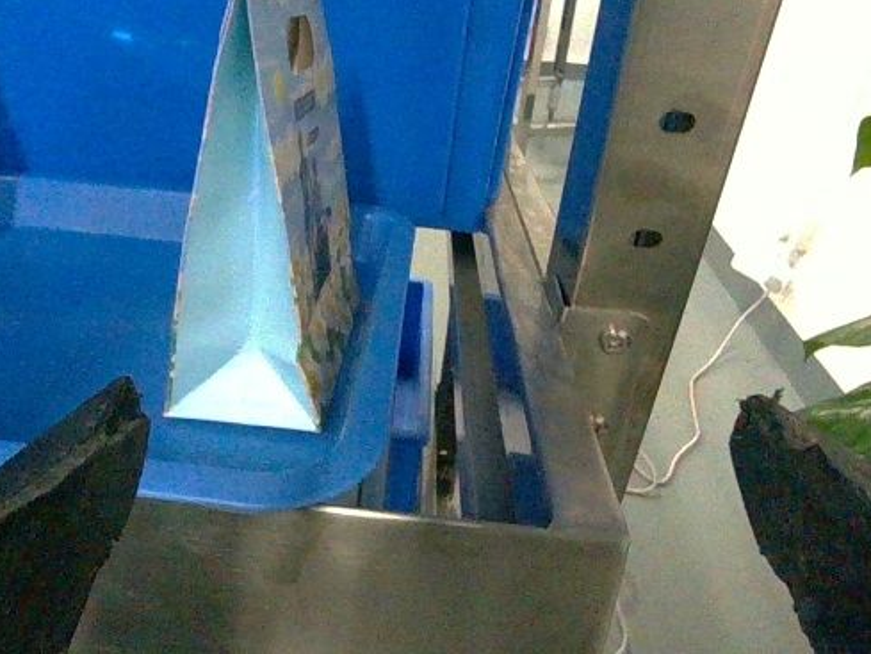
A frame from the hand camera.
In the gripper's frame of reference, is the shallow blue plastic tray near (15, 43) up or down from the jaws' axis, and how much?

down by 0.037 metres

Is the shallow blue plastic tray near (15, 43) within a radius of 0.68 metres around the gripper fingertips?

yes

